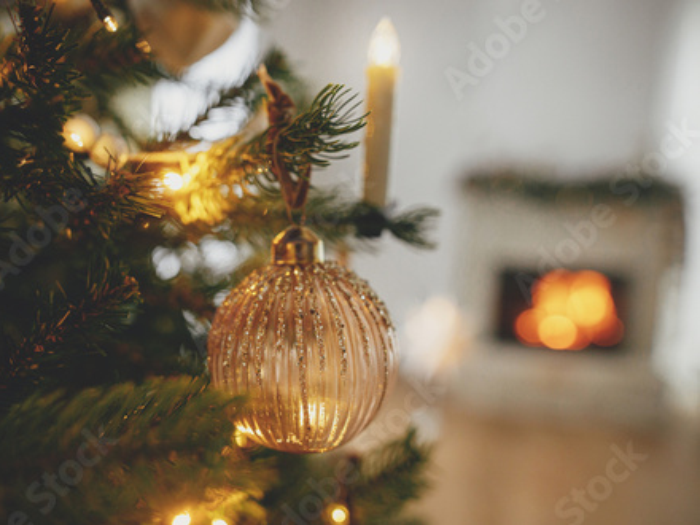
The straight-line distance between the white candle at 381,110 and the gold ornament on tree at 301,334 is 14 cm.
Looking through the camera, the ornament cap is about 28 cm away.
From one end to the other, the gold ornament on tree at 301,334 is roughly 16 cm.
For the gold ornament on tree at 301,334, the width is 7 cm.
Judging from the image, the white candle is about 10 cm long.
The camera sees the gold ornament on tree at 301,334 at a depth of 27 cm.
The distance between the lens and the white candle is 35 cm.
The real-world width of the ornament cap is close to 2 cm.
